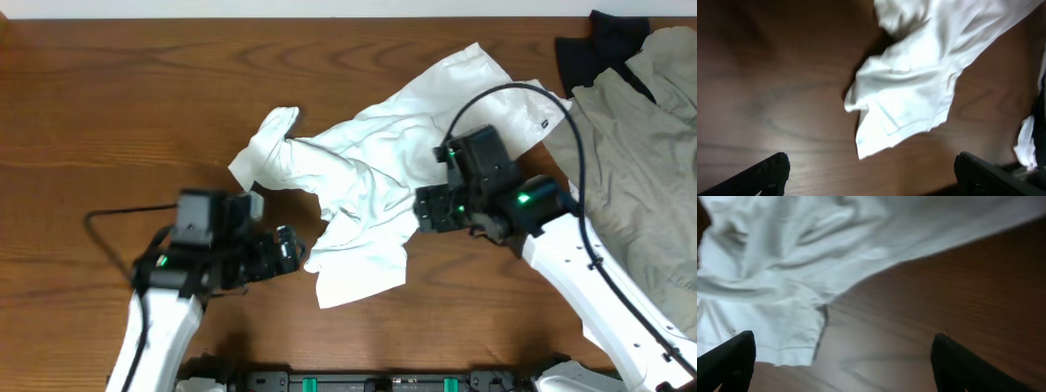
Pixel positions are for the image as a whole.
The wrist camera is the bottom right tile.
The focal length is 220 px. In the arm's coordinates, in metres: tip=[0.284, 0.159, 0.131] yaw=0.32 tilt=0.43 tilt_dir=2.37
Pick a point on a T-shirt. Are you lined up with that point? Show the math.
T-shirt: at (830, 222)
Spot straight below the gripper: (871, 296)
Error right in the image ≈ -0.045 m
Error up in the image ≈ 0.078 m
Image right, in the arm's axes = (cos(yaw), sin(yaw)) = (cos(0.32), sin(0.32)) = (0.949, 0.315)
Image up, in the arm's axes = (-sin(yaw), cos(yaw)) = (-0.315, 0.949)
Move = error right · image right + error up · image up = -0.045 · (0.949, 0.315) + 0.078 · (-0.315, 0.949) = (-0.067, 0.060) m
Target = tip + move = (0.284, 0.159) + (-0.067, 0.060) = (0.217, 0.219) m
Distance to move = √((-0.067)² + 0.060²) = 0.090 m
Lined up (within 0.02 m)? 0.090 ≥ 0.02, so no
